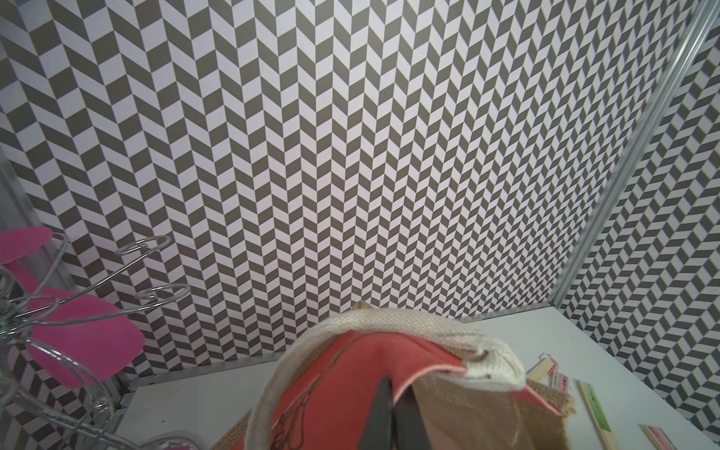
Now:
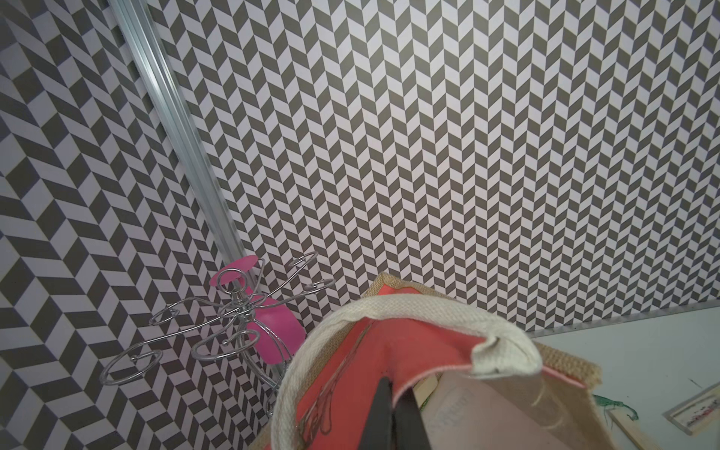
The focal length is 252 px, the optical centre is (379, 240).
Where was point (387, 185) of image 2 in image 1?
[287, 165]
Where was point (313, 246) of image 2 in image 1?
[174, 225]
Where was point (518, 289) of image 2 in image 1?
[408, 289]
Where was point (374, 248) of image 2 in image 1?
[260, 235]
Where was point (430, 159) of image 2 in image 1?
[339, 147]
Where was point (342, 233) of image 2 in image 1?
[221, 214]
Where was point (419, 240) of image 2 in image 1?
[317, 232]
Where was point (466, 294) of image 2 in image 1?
[361, 291]
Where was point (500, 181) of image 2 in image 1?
[406, 186]
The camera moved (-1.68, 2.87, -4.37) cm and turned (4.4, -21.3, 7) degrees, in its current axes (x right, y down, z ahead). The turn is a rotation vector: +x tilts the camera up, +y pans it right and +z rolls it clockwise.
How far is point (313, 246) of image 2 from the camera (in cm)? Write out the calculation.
Match in image 1: (174, 225)
Lens distortion: small
With the camera's turn undone = (174, 225) rotated by (-4.4, 21.3, -7) degrees = (298, 261)
Shift in x = 298 - 313 = -15 px
Pixels from centre = 298 - 379 = -81 px
Depth = (focal length × move right - pixels from centre × move ahead) / shift = (252 × (-1.68) - (-81) × (-4.37)) / (-15) = (-423.36 - 353.97) / (-15) = -777.33 / (-15) = 51.8 cm
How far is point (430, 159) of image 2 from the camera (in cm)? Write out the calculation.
Match in image 1: (339, 147)
Lens distortion: small
With the camera's turn undone = (339, 147) rotated by (-4.4, 21.3, -7) degrees = (424, 168)
Shift in y = 168 - 159 = 9 px, too small to triangulate
Depth by eye ≈ 47.2 cm
